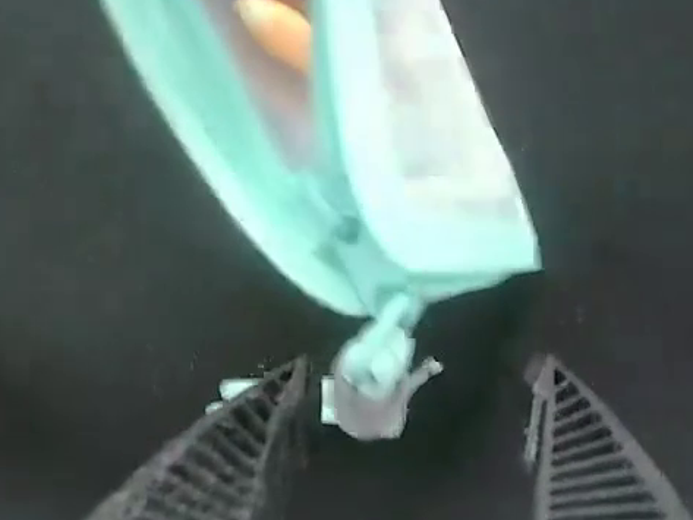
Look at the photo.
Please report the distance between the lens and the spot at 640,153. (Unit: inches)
12.4 inches from the camera.
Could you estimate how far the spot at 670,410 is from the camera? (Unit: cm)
Roughly 26.7 centimetres.
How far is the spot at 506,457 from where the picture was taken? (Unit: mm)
Roughly 250 millimetres.
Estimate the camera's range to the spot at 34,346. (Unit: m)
Estimated at 0.242 metres.
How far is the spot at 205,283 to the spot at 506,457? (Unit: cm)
Looks like 13.4 centimetres.
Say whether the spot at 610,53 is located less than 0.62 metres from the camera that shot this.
Yes
